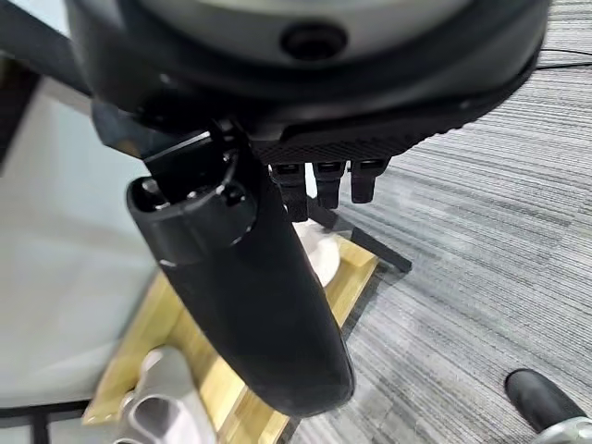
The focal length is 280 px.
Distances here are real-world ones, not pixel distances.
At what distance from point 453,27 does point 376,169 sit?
0.076m

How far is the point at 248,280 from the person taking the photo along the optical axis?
73 mm

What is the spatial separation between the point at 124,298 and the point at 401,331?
1.757ft

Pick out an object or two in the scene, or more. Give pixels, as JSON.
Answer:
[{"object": "white slipper", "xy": [153, 389]}]

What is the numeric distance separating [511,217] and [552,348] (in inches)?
8.77

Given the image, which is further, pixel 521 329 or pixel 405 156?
pixel 405 156

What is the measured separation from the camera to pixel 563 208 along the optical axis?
47.0cm

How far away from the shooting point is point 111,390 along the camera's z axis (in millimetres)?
526

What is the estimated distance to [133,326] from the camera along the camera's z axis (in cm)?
50.5

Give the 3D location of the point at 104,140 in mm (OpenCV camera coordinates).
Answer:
(-42, -20, 64)

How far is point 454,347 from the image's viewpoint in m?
0.528

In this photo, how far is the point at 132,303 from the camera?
502 mm

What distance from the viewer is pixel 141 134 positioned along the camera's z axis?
0.060 meters

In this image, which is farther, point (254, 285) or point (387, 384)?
point (387, 384)

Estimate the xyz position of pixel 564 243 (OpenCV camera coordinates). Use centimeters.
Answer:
(45.0, 2.1, 46.2)

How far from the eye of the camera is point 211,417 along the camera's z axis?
0.442m

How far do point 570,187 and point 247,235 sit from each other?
0.629 metres

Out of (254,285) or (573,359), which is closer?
(254,285)
